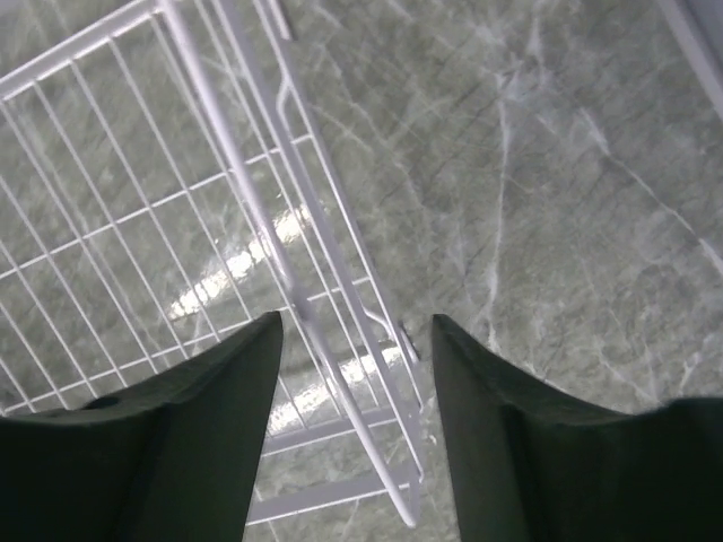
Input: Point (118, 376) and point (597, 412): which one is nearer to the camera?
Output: point (597, 412)
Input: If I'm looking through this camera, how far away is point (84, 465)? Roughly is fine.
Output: about 51mm
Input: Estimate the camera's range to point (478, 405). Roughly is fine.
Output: about 85mm
